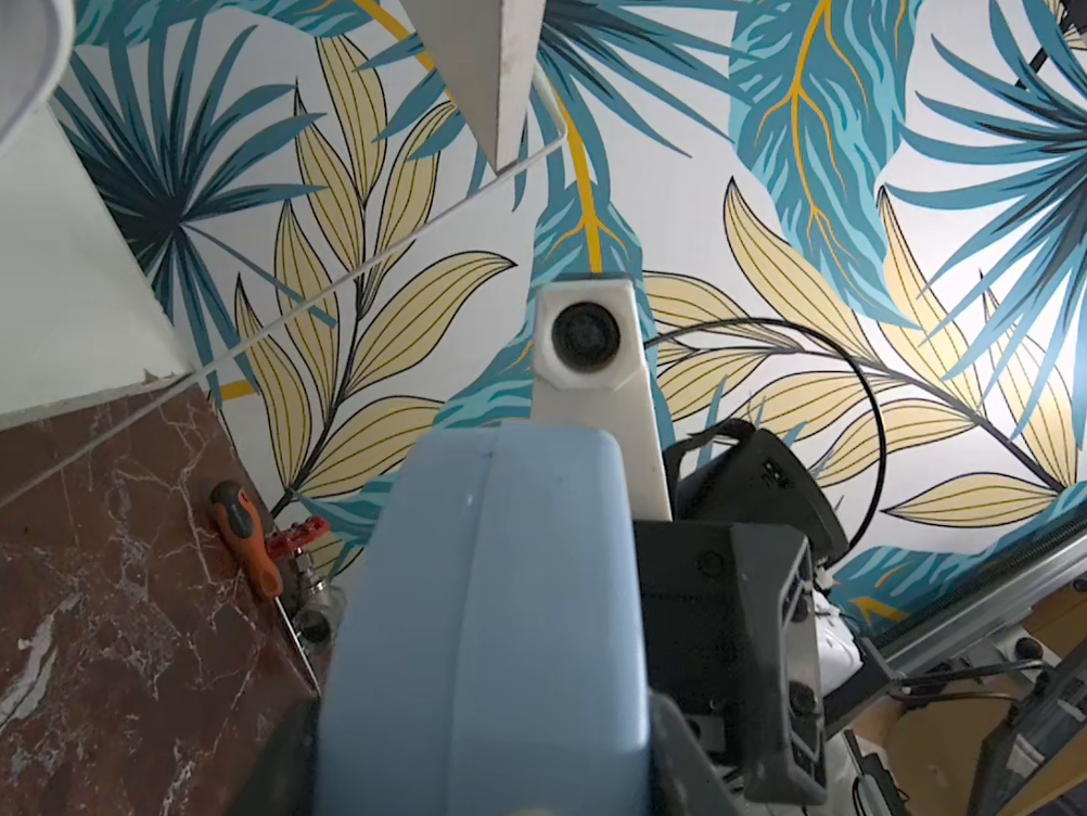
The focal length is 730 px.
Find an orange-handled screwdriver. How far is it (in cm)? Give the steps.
Position in the image: (233, 508)
Edge pixels: (219, 484), (281, 586)
Apparent size = √((281 - 219)² + (586 - 484)²) = 119 px
Real size ≈ 9.8 cm
Distance = focal length · real size / apparent size = 730 · 9.8 / 119 = 60.1 cm
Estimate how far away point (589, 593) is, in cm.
10.1
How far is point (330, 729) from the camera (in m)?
0.091
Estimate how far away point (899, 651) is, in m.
0.745
